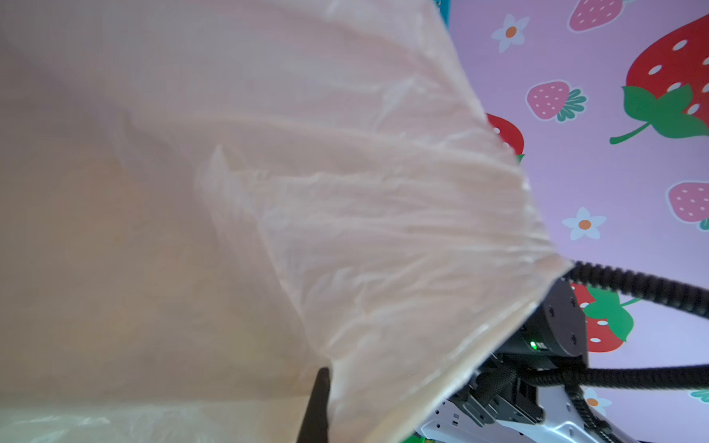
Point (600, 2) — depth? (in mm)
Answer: 526 millimetres
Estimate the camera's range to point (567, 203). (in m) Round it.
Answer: 0.60 metres
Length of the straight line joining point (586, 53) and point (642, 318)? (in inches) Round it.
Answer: 19 inches
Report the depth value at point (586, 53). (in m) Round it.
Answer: 0.54 metres
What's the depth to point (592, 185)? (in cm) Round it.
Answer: 57 centimetres
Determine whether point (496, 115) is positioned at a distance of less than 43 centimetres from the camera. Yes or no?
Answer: no
